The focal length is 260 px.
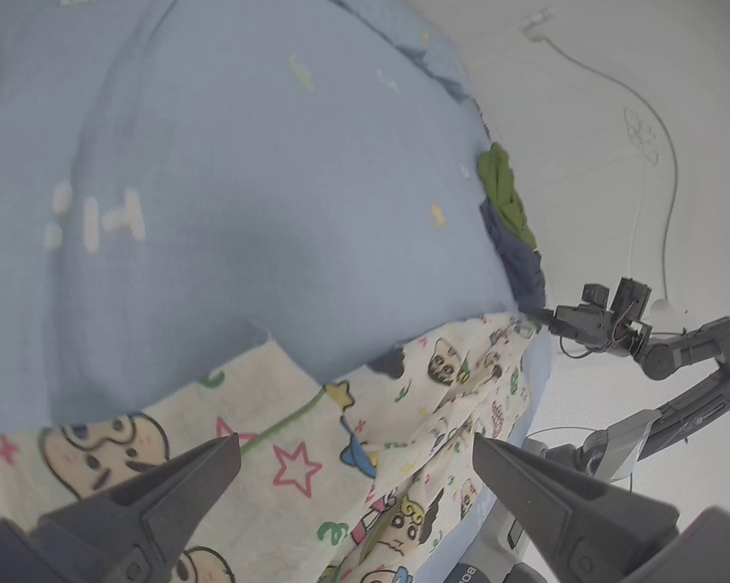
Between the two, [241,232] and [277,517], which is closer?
[277,517]

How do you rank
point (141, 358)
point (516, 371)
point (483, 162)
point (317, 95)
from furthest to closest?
point (483, 162)
point (516, 371)
point (317, 95)
point (141, 358)

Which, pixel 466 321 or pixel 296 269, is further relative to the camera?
pixel 466 321

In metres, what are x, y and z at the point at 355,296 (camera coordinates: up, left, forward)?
(-0.004, 0.007, 0.184)

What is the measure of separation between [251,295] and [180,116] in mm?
122

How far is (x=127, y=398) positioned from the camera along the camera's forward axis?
0.248ft

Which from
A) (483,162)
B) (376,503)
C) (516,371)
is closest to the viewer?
(376,503)

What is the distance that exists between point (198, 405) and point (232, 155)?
0.143 m

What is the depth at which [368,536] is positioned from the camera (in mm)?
119

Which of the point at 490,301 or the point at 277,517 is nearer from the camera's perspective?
the point at 277,517

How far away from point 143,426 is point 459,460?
0.800ft

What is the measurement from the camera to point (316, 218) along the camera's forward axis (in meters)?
0.177

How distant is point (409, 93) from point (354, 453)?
1.738 feet

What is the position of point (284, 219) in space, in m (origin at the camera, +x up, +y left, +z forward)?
(0.046, 0.051, 0.157)

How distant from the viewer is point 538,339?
0.631 metres

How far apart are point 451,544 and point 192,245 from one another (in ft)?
1.158

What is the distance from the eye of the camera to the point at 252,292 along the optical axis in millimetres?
131

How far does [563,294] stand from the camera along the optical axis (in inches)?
31.09

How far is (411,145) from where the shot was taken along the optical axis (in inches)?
12.95

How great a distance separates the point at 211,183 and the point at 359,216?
116mm

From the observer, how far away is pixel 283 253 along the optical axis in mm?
151

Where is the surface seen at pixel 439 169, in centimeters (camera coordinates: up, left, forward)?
(19.3, -11.7, 38.0)

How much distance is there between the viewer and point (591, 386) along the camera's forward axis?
70.0 cm
